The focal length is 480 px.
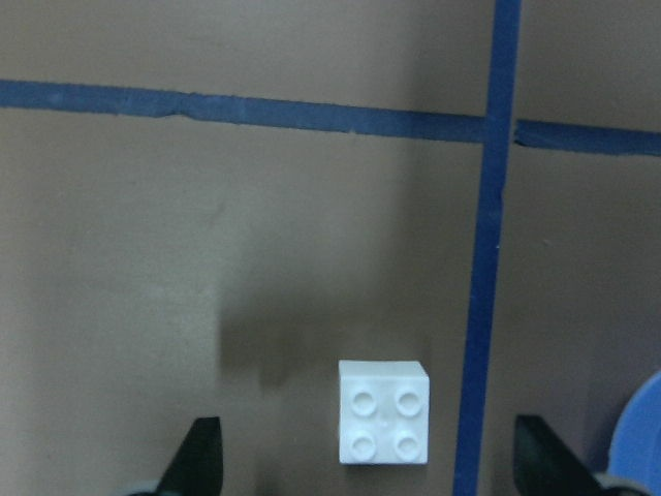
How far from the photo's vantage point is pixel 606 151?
18.3 cm

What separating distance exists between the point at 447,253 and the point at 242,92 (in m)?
0.098

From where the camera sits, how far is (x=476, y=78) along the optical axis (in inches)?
7.07

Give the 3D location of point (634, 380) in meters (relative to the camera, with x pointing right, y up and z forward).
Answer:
(0.118, -0.051, 0.187)

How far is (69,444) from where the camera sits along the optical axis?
0.608 ft

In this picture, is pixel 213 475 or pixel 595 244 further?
pixel 595 244

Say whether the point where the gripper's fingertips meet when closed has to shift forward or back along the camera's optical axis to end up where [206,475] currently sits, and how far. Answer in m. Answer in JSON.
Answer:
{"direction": "back", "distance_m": 0.033}

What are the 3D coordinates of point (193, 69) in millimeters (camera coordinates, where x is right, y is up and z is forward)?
(-51, 66, 176)

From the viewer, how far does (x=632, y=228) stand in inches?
7.29

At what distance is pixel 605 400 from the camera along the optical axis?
0.613 feet

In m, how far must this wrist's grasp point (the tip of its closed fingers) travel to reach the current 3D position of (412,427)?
0.018

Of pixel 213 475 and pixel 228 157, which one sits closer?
pixel 213 475

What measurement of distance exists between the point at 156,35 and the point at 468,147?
0.122 metres

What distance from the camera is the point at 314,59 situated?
17.7cm

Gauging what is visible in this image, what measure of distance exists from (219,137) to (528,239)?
12.3 cm

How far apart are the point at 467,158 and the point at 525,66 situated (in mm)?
40

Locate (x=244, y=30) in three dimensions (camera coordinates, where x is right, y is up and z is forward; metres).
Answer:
(-0.033, 0.080, 0.175)

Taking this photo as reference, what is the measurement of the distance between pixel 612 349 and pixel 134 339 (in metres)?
0.185

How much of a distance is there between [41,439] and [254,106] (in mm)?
152

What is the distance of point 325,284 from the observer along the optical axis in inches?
7.24

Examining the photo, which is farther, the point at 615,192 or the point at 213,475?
the point at 615,192

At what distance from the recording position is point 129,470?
0.187 meters

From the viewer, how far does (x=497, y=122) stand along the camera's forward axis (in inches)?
7.11

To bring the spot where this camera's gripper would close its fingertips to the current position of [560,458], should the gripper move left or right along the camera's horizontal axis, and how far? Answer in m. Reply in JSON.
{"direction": "right", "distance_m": 0.044}

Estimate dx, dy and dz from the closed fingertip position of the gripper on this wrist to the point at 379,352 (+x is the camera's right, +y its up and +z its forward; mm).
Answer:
(6, 17, 27)
